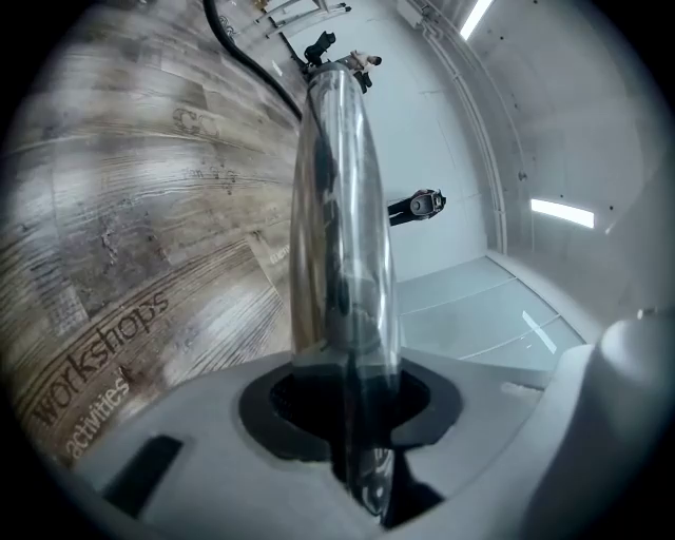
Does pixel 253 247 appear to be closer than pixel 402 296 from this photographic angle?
Yes

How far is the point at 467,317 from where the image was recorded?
6.490 ft

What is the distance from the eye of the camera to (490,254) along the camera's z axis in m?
2.837

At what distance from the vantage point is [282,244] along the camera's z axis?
1.127 ft

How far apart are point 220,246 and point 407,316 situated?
2871mm

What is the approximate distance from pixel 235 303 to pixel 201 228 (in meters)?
0.115

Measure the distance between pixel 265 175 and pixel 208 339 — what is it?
371mm

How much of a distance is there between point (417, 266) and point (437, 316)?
4.885ft

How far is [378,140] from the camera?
8.466 ft

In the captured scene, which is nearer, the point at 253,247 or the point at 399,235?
the point at 253,247

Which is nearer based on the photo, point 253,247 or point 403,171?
point 253,247

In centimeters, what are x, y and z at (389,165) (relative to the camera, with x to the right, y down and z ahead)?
(91.6, -203.8, 275.5)

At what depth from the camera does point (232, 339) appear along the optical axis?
17.7 cm

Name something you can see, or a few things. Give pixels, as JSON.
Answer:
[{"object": "hose", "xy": [248, 58]}, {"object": "tube", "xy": [343, 210]}]

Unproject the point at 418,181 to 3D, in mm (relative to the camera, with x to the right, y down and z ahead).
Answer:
(1499, -1734, 2793)

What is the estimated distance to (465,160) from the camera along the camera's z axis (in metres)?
2.402

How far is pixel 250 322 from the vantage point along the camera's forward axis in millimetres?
213

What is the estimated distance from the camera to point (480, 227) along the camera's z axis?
288.7cm
